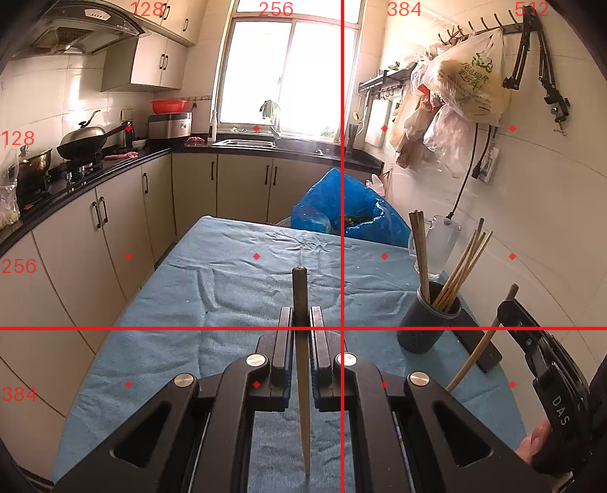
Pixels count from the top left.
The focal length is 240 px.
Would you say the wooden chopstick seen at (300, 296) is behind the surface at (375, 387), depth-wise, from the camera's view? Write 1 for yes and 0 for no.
1
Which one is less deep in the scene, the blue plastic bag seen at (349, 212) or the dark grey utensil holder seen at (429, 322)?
That would be the dark grey utensil holder.
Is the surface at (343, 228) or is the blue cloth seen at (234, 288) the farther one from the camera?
The surface at (343, 228) is deeper.
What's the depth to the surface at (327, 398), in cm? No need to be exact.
I'd estimate 6 cm.
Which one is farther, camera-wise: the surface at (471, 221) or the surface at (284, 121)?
That's the surface at (284, 121).
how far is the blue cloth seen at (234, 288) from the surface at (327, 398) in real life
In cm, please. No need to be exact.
Looks like 37 cm.
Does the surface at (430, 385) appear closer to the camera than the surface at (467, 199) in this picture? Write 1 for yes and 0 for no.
1
